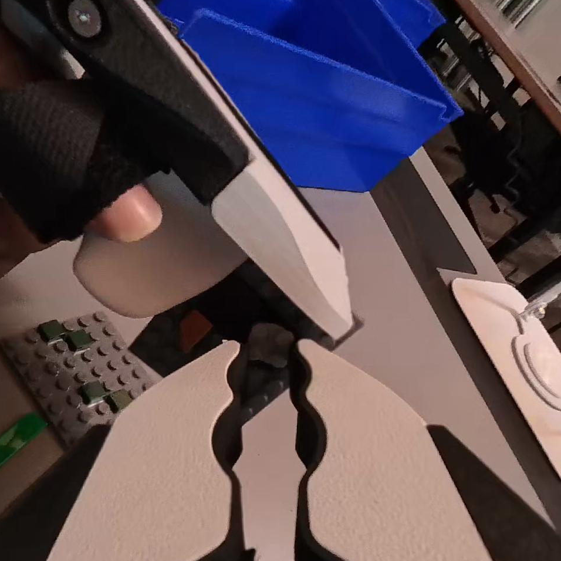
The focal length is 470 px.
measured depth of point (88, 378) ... 19.5 cm
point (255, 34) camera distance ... 25.6 cm
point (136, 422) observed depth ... 9.0 cm
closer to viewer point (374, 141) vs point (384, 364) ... point (384, 364)
